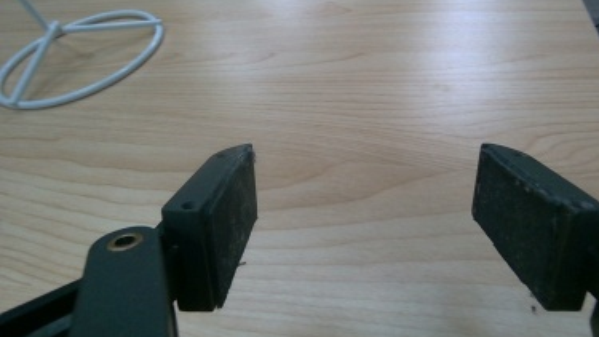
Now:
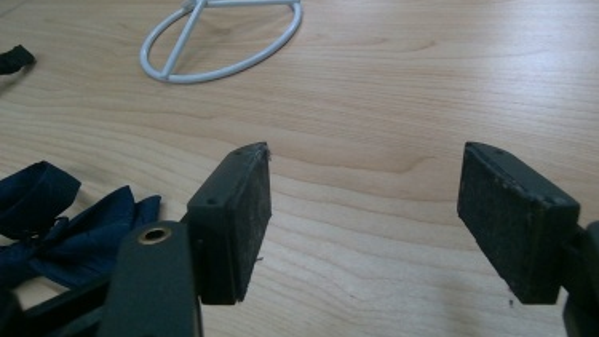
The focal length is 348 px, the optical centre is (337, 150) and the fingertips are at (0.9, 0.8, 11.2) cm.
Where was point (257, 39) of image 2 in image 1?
[118, 61]
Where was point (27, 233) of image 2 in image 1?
out of view
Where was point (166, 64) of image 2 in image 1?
[15, 91]
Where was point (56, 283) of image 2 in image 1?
out of view
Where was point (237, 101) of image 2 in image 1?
[85, 122]
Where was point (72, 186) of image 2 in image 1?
out of view
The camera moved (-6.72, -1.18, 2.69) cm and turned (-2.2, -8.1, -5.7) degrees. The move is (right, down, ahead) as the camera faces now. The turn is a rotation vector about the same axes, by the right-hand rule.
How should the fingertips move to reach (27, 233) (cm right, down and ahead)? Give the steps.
Same point in image 1: out of view, so can't triangulate
Depth by eye ≈ 16.3 cm
Right of the camera = (x − centre x) × depth / focal length = (27 − 337) × 16.3 / 348 = -14.5 cm
Down from the camera = (y − centre y) × depth / focal length = (233 − 150) × 16.3 / 348 = 3.9 cm
From the fingertips = (right, down, depth) − fingertips = (-14.5, 3.9, 16.3) − (0.9, 0.8, 11.2) = (-15.4, 3.1, 5.1) cm
Between the fingers? no
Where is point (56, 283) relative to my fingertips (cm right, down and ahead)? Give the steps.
Same point in image 1: out of view, so can't triangulate
Depth by eye ≈ 15.1 cm
Right of the camera = (x − centre x) × depth / focal length = (56 − 337) × 15.1 / 348 = -12.2 cm
Down from the camera = (y − centre y) × depth / focal length = (283 − 150) × 15.1 / 348 = 5.8 cm
From the fingertips = (right, down, depth) − fingertips = (-12.2, 5.8, 15.1) − (0.9, 0.8, 11.2) = (-13.1, 5.0, 3.9) cm
Between the fingers? no
